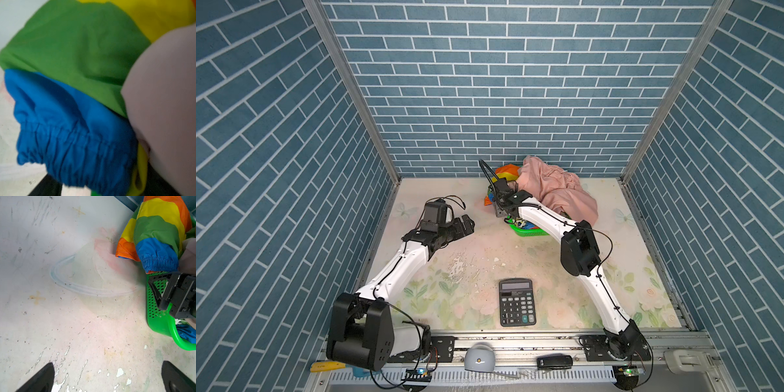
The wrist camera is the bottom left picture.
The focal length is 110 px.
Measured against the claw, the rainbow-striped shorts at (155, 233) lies right.
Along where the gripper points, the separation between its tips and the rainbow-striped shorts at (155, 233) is 21 centimeters.
